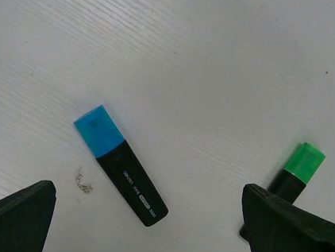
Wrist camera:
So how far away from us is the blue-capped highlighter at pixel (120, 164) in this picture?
It's 23.5 cm away.
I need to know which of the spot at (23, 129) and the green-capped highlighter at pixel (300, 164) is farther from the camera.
The green-capped highlighter at pixel (300, 164) is further away.
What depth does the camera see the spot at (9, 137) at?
About 22.8 cm from the camera.
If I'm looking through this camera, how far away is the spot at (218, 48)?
I'd estimate 26.4 cm.
